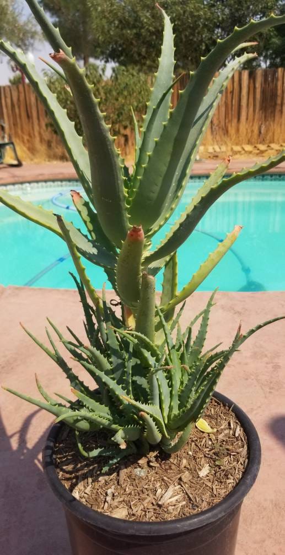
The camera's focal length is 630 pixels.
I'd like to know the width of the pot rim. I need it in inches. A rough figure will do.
13 inches
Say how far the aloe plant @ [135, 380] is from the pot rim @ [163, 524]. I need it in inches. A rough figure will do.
10 inches
